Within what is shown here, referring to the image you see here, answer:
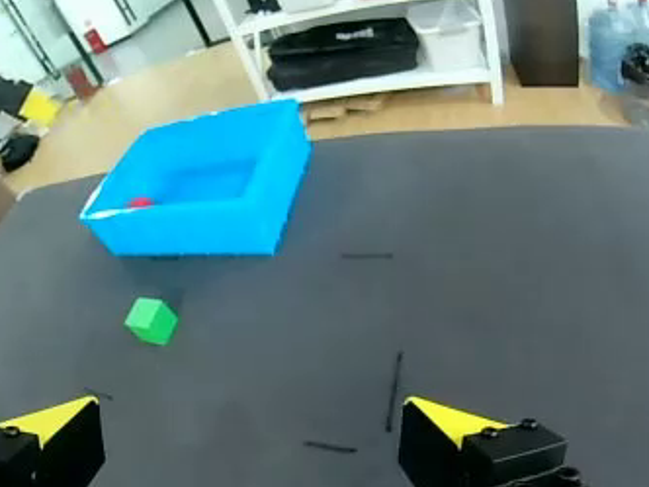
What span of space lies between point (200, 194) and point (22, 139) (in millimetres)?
3587

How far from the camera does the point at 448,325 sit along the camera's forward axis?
0.288 metres

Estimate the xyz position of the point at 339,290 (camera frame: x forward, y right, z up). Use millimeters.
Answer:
(337, 12, -38)

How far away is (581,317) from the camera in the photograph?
25.8 cm

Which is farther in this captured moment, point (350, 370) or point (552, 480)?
point (350, 370)

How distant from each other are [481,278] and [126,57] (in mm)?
4429

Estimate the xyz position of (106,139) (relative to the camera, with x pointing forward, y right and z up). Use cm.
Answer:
(264.6, -155.5, 77.8)

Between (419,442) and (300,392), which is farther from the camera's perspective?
(300,392)

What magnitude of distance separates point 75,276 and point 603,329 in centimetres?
55.8

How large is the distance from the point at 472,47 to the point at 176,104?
198.3 centimetres

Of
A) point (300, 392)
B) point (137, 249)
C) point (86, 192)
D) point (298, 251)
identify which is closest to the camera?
point (300, 392)

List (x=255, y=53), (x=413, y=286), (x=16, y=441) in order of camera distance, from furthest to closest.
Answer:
1. (x=255, y=53)
2. (x=413, y=286)
3. (x=16, y=441)

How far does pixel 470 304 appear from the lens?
0.295 metres

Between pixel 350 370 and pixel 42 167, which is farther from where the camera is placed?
pixel 42 167

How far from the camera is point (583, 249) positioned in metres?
0.295

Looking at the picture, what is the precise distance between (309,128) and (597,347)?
1.845 meters

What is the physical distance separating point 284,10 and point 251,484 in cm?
174.8

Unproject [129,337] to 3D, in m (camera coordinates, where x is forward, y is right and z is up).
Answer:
(0.362, -0.186, -0.091)

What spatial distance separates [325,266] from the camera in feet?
1.177

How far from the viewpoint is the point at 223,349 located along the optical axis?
32.5 centimetres

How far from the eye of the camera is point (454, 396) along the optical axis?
252mm

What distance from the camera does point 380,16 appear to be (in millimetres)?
1871

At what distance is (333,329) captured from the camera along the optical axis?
1.028 feet
